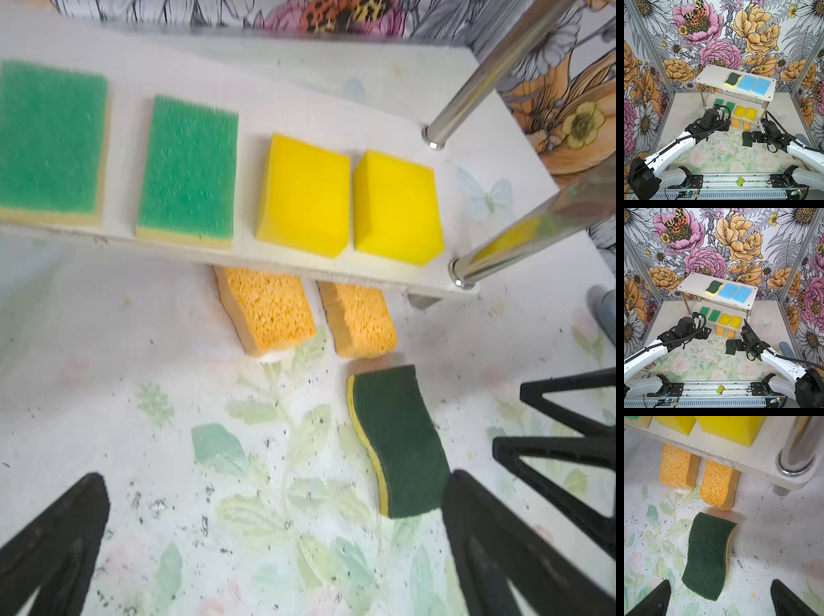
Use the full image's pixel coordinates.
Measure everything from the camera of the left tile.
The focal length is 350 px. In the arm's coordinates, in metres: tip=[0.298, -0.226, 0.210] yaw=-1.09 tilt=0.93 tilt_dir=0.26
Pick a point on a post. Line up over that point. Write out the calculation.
Post: at (485, 74)
Where the gripper would land: (203, 481)
Offset right in the image ~ 0.218 m
Offset up in the image ~ 0.314 m
Image right, in the arm's axes = (cos(yaw), sin(yaw)) = (cos(-1.09), sin(-1.09)) = (0.462, -0.887)
Image up, in the arm's axes = (-sin(yaw), cos(yaw)) = (0.887, 0.462)
Move = offset right * image right + offset up * image up = 0.218 * (0.462, -0.887) + 0.314 * (0.887, 0.462) = (0.379, -0.048) m
New position = tip + move = (0.298, -0.226) + (0.379, -0.048) = (0.677, -0.274) m
Distance to move = sqrt(0.379**2 + (-0.048)**2) = 0.382 m
Lined up before moving (within 0.02 m)? 0.382 >= 0.02, so no
